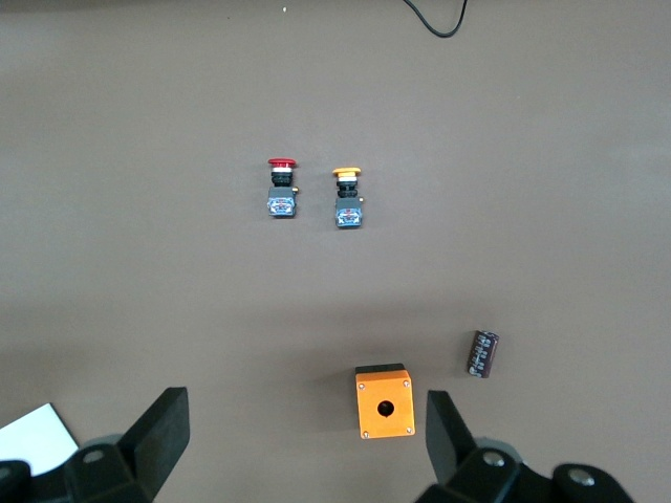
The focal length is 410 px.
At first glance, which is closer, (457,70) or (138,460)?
(138,460)

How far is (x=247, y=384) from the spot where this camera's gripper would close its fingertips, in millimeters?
473

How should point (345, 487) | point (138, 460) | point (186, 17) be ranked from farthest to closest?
1. point (345, 487)
2. point (186, 17)
3. point (138, 460)

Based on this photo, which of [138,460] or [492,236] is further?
[492,236]

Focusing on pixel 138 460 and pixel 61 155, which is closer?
pixel 138 460

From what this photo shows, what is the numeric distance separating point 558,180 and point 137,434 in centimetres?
61.4

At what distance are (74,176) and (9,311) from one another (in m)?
0.225

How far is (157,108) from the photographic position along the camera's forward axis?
578 mm

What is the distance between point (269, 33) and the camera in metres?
0.570

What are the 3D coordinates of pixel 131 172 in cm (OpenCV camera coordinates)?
(-29.9, -11.7, 58.4)

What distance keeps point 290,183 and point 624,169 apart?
0.479 meters

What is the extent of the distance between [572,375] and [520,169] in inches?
12.36

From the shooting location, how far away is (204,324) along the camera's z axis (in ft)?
1.954

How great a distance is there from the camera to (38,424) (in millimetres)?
565

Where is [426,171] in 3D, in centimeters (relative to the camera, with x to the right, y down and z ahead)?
(12.6, -11.7, 58.0)

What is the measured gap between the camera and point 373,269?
589 mm

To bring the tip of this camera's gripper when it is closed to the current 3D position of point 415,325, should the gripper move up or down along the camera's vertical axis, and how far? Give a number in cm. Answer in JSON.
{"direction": "down", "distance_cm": 4.6}

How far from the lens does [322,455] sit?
605 mm

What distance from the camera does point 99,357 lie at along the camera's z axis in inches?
23.61

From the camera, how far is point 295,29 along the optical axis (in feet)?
1.869

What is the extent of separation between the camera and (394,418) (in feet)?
1.758

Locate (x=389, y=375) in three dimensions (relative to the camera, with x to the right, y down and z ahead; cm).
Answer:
(7.0, 16.7, 55.2)

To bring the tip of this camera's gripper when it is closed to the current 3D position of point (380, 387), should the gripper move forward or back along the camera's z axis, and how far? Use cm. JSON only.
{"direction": "forward", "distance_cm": 37.1}

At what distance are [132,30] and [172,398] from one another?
2.019 feet

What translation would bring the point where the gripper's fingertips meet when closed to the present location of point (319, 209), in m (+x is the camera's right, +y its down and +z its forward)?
(-0.016, -0.123, 0.421)

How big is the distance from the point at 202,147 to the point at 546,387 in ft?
2.013

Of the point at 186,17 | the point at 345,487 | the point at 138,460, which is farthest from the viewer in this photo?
the point at 345,487
